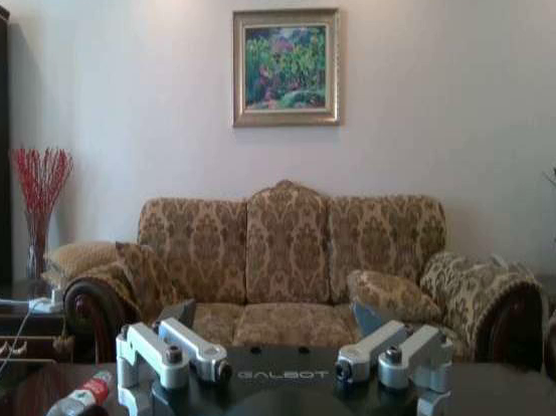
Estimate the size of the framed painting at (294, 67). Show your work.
Actual size: about 76.8 cm
Opposite edges: (234, 67), (338, 67)
Size in the image = 338 - 234 = 104 px
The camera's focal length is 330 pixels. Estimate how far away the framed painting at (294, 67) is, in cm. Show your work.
Depth = focal length * actual size / size in the image = 330 * 76.8 / 104 = 243.7 cm
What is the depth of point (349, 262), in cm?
205.3
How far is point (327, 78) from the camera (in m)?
2.412
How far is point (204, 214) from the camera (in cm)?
219.2
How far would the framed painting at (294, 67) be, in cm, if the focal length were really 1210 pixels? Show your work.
Depth = focal length * actual size / size in the image = 1210 * 76.8 / 104 = 893.5 cm
